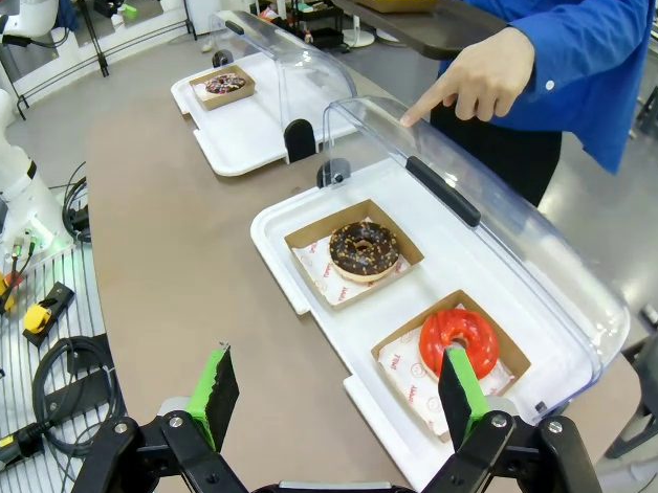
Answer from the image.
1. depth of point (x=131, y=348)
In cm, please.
Point (x=131, y=348) has a depth from the camera of 45.0 cm.
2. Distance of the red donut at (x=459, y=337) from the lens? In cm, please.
The range from the camera to the red donut at (x=459, y=337) is 40.6 cm.
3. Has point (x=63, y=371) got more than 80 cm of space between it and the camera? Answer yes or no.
No.
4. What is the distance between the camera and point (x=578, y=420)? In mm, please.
From the viewpoint of this photo, point (x=578, y=420) is 364 mm away.
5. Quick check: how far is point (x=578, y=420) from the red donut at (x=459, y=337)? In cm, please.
In the real scene, point (x=578, y=420) and the red donut at (x=459, y=337) are separated by 20.2 cm, point to point.
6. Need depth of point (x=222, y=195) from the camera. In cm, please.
The range from the camera to point (x=222, y=195) is 61.5 cm.
